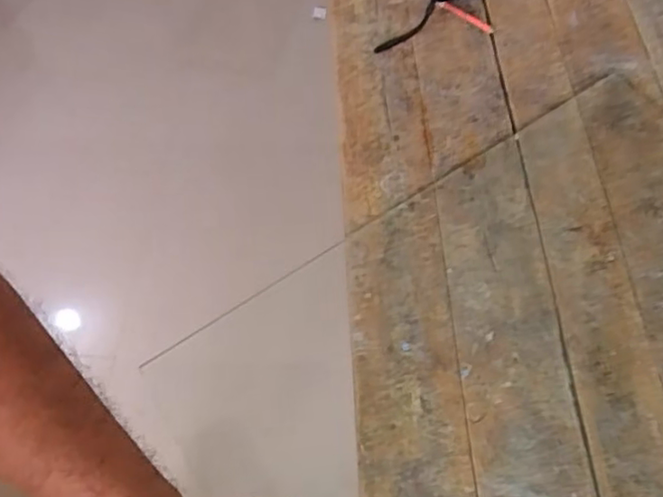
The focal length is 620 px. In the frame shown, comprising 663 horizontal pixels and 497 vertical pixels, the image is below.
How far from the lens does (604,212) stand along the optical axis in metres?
0.623

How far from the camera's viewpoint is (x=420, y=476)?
518mm

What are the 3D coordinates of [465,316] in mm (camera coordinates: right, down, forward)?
(128, 65, 584)

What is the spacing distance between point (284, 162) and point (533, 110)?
3.939 feet

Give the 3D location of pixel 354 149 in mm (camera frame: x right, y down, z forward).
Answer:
(27, -110, 698)

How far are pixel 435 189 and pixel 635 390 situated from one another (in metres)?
0.273

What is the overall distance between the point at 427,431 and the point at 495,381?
0.252 feet

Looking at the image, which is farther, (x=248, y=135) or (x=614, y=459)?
(x=248, y=135)

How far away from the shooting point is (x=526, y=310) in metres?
0.581

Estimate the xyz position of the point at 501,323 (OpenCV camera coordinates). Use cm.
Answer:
(16.1, 7.1, 57.7)

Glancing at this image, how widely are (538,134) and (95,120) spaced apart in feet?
4.682

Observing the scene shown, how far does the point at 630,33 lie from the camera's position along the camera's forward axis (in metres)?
0.753

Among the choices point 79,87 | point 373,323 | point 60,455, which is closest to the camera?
point 60,455

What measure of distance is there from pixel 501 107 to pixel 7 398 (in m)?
0.573

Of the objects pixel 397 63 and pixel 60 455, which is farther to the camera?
pixel 397 63

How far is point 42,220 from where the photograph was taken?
5.681ft

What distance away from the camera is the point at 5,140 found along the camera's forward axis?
67.61 inches

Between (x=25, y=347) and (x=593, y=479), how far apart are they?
437 millimetres

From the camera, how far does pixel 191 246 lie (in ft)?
5.970

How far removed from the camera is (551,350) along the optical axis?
55.9cm

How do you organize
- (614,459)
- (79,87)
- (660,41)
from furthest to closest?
(79,87) → (660,41) → (614,459)

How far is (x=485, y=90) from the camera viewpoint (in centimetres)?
72.1

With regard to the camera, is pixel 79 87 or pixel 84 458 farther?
pixel 79 87
